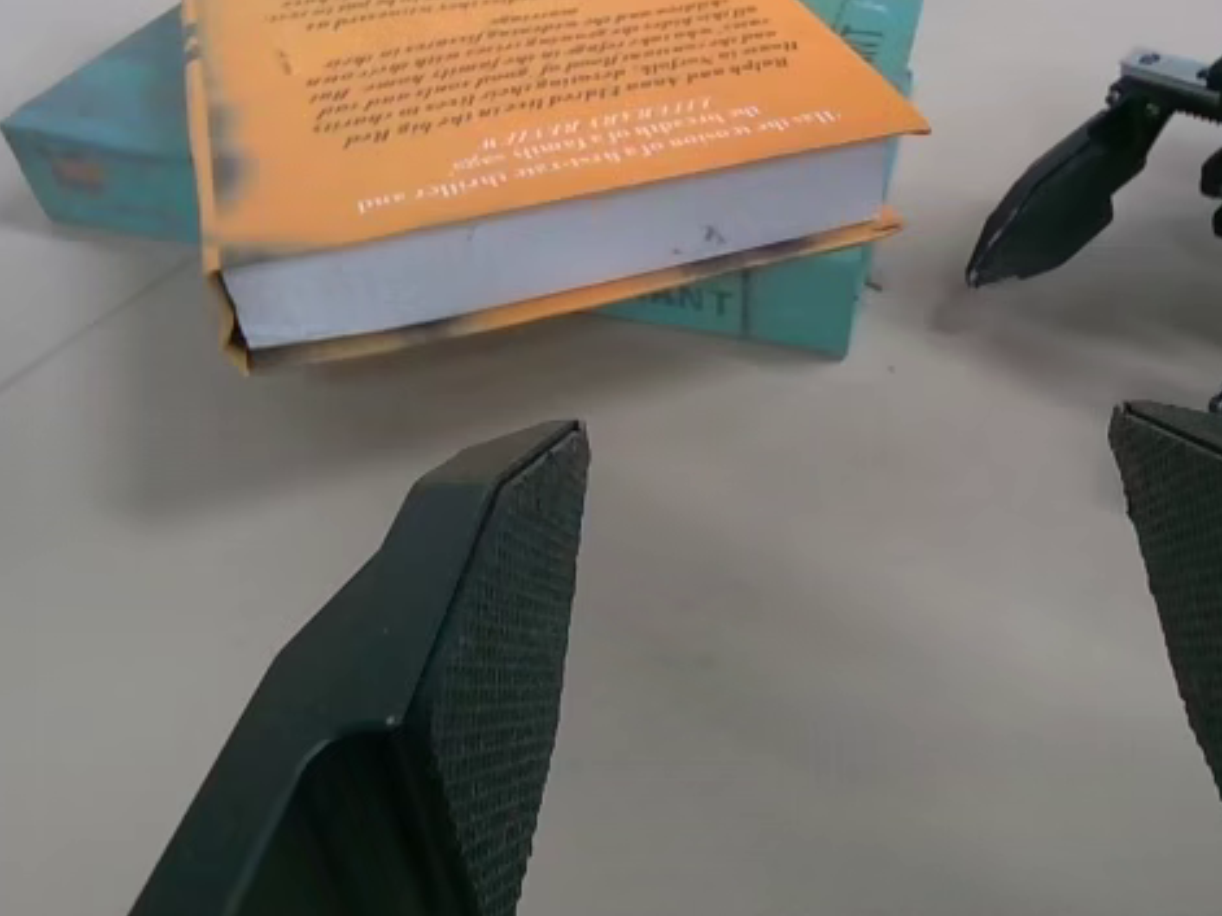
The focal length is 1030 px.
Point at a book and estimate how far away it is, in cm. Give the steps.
Location: (494, 81)
Edge pixels: (191, 121), (855, 56)
Span in the image = √((855 - 191)² + (121 - 56)²) = 667 px
Actual span ≈ 15.1 cm
Depth = focal length · actual span / span in the image = 1030 · 15.1 / 667 = 23.3 cm
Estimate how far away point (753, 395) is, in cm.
24.5
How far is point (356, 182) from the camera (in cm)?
20.3
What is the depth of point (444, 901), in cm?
6.6
